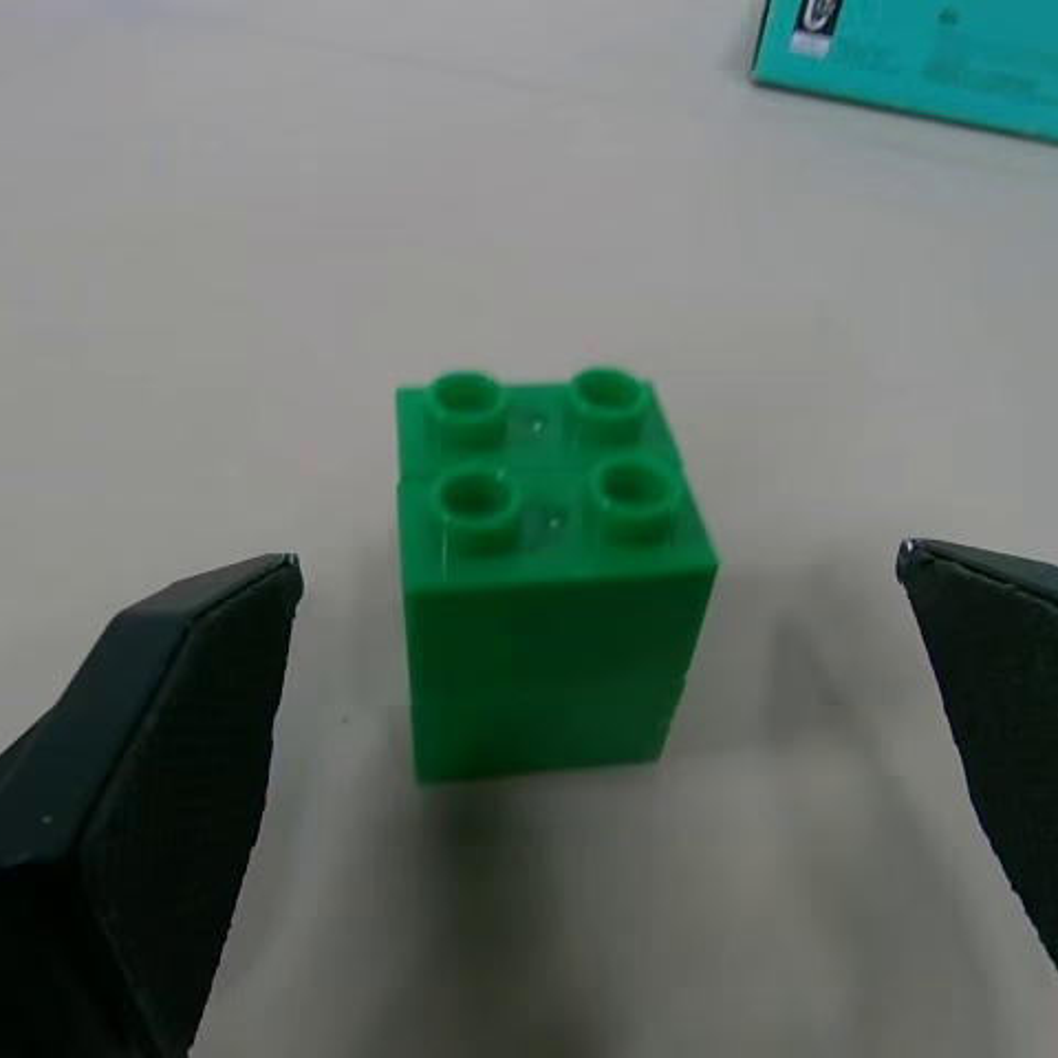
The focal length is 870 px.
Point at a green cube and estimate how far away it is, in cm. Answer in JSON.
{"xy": [560, 563], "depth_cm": 8.7}
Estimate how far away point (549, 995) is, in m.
0.09
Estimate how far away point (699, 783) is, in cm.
11.4
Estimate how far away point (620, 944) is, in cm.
9.9
